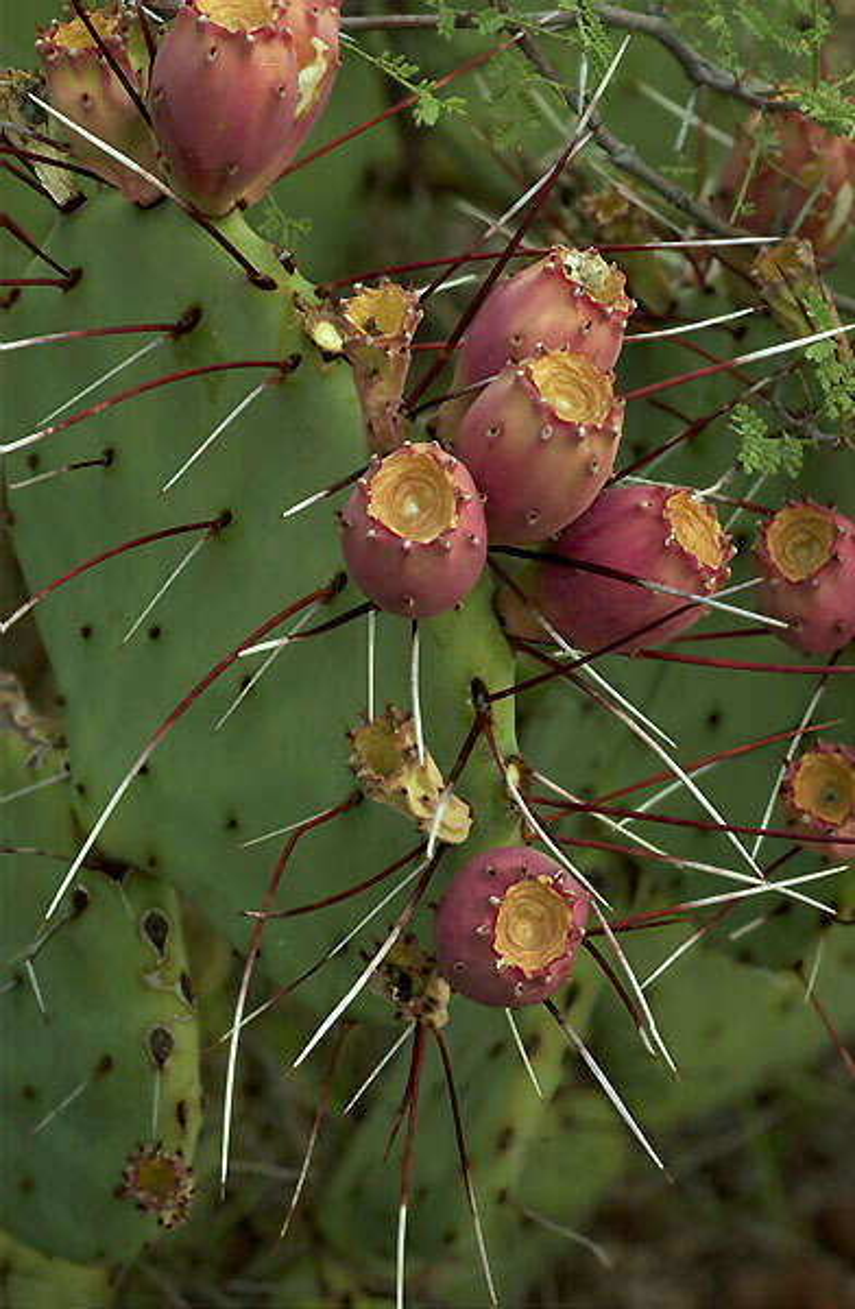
How wide is the pink prickly pear fruit at (633,550), so I know how far to open the claw in inches? Format: JSON
Answer:
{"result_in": 1.1}
real length of the pink prickly pear fruit at (633,550) in inches? Format: JSON
Answer:
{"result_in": 1.7}
Estimate the distance between the camera and the pink prickly pear fruit at (633,550). Use inches. Format: JSON
Answer:
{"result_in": 15.4}
